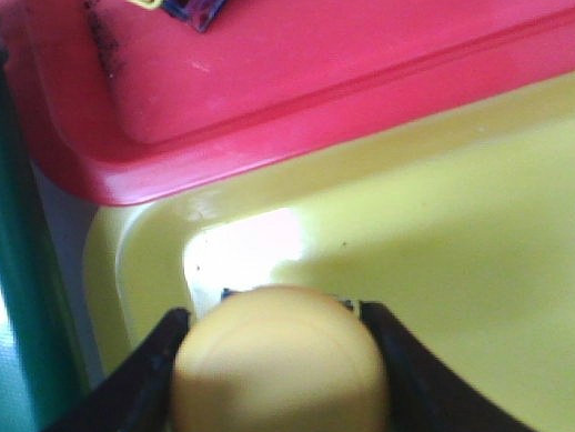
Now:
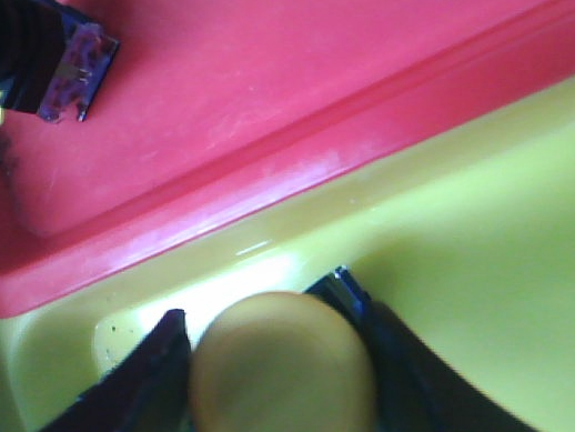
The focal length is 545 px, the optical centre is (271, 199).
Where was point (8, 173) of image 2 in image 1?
[108, 77]
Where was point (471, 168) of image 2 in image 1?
out of view
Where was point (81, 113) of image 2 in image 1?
[203, 24]
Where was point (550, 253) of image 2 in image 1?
out of view
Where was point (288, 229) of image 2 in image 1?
[409, 152]
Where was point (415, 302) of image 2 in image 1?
[512, 233]
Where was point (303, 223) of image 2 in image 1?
[424, 148]
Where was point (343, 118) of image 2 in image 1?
[492, 47]
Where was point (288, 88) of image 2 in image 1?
[413, 28]
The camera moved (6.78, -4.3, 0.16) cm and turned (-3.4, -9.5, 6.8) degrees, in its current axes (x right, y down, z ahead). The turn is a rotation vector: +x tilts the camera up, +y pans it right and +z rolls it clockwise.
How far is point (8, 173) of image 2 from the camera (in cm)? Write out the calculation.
In image 1: (108, 77)
Lens distortion: small
Without the rotation = (108, 77) rotated by (3.4, 9.5, -6.8) degrees = (186, 62)
Shift in x = 186 - 8 = 178 px
Pixels from centre = 186 - 271 = -85 px
Depth = (focal length * move right - pixels from centre * move ahead) / shift = (545 * 6.78 - (-85) * 0.16) / 178 = (3695.1 - (-13.6)) / 178 = 3708.7 / 178 = 20.8 cm
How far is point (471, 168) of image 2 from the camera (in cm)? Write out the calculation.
In image 1: out of view, so can't triangulate
Estimated depth ≈ 16.4 cm
